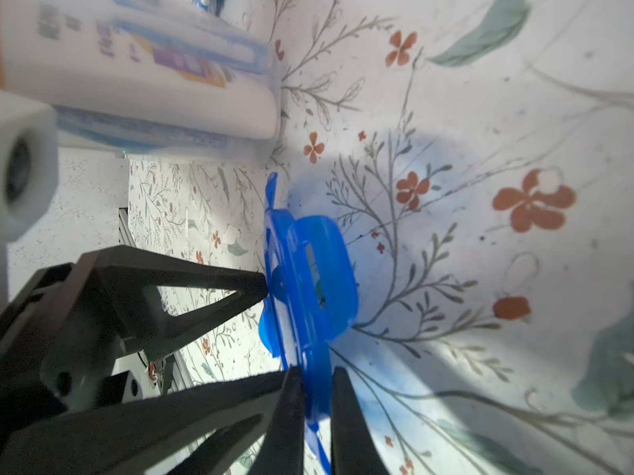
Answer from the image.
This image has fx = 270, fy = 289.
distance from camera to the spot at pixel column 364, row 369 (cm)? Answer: around 12.2 centimeters
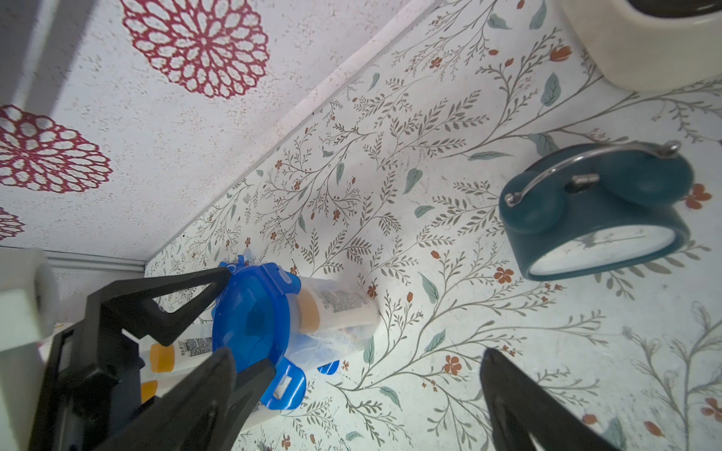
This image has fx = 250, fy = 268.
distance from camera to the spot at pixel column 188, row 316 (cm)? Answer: around 21.0 centimeters
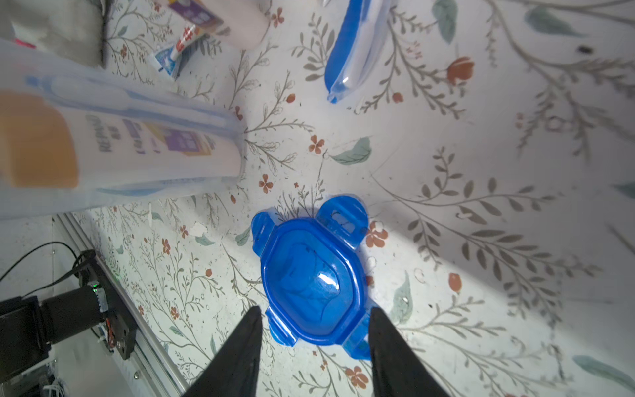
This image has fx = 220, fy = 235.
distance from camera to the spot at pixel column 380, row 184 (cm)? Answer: around 13.7 centimeters
